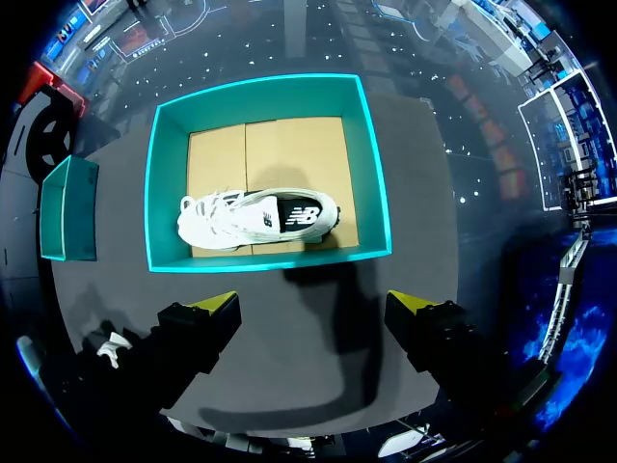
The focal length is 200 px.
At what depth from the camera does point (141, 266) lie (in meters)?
0.367

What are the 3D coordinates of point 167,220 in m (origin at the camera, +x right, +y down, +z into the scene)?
(-0.264, -0.004, 0.303)

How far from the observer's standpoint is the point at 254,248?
0.388 meters

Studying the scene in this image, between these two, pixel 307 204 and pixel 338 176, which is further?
pixel 338 176

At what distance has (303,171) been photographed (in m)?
0.402

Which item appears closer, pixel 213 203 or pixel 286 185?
pixel 213 203

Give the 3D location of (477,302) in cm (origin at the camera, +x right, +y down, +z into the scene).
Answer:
(49.0, 23.8, 42.8)

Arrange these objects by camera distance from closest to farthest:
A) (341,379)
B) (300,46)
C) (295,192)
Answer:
(295,192) → (341,379) → (300,46)

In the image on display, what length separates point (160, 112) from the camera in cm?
25.8

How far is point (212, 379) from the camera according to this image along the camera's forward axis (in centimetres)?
36.2

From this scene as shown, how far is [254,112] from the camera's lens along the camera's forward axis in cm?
35.9

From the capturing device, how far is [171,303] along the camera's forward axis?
1.213ft

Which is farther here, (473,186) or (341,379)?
(473,186)

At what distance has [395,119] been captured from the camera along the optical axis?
43.1 centimetres

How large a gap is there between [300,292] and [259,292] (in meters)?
0.082

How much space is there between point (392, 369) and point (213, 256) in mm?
512

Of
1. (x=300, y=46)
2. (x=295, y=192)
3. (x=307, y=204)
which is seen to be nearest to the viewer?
(x=295, y=192)

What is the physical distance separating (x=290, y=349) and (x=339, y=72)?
682mm

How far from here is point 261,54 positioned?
41.7cm

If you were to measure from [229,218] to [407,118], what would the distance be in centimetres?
47.2

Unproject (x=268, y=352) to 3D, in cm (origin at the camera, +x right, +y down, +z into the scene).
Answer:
(-9.9, 28.7, 37.9)

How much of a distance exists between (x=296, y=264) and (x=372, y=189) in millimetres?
159

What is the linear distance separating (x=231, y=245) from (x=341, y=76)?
335 mm
